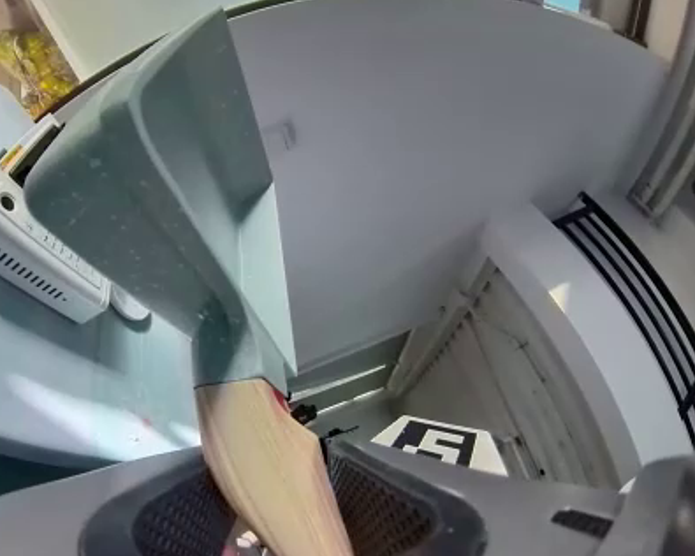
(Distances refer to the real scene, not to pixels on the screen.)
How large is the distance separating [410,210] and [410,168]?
0.236m

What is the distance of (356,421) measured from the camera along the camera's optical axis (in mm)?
5033

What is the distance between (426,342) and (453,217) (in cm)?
201.1

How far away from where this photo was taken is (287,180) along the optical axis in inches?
35.72

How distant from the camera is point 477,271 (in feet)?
6.264

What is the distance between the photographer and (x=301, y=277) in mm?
1327

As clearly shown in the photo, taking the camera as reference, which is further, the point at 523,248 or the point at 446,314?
the point at 446,314

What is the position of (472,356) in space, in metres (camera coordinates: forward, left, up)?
(2.659, -1.320, -0.772)

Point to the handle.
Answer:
(289, 521)

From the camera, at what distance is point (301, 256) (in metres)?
1.218

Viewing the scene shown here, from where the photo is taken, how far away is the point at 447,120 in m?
1.012

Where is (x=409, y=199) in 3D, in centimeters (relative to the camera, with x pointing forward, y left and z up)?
(124.9, -28.9, 36.2)

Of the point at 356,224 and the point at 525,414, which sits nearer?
the point at 356,224

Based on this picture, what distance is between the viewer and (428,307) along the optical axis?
231.6cm

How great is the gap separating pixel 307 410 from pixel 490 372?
98.86 inches

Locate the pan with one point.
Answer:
[168,185]

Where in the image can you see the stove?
(30, 240)

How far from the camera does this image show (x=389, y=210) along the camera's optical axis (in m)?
1.248

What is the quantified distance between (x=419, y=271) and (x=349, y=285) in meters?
0.524

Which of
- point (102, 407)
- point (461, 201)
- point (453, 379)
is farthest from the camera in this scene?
point (453, 379)
